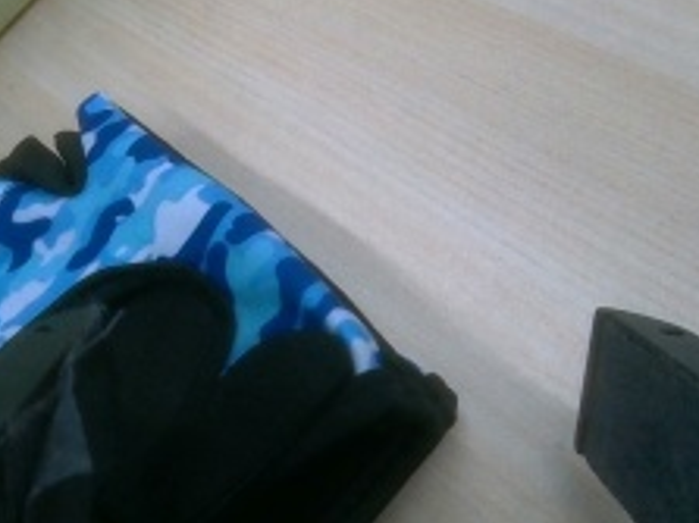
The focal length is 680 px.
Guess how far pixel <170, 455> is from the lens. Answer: 109 millimetres
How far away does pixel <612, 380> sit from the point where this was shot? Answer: 90 millimetres
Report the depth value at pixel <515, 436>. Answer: 123 millimetres
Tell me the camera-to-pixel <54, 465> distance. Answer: 73 millimetres
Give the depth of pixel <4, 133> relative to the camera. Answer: 191 millimetres
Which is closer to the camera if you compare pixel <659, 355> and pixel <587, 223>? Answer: pixel <659, 355>
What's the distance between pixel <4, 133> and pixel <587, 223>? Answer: 158 millimetres
